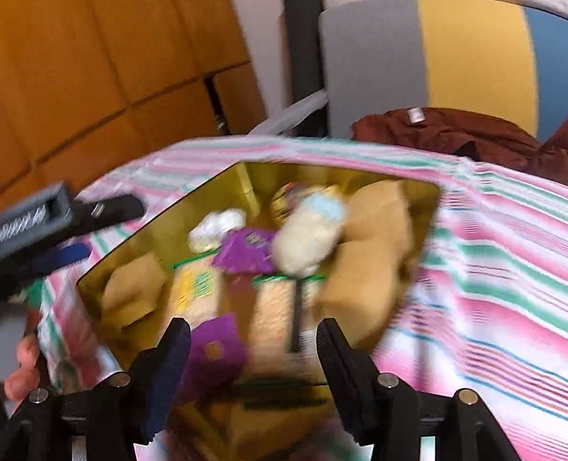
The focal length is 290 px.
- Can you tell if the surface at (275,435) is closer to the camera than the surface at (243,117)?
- yes
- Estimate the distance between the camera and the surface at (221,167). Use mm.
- 534 mm
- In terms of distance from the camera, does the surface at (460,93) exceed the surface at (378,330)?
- yes
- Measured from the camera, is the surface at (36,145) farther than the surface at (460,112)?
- no
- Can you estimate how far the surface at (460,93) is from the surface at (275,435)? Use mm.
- 963 mm
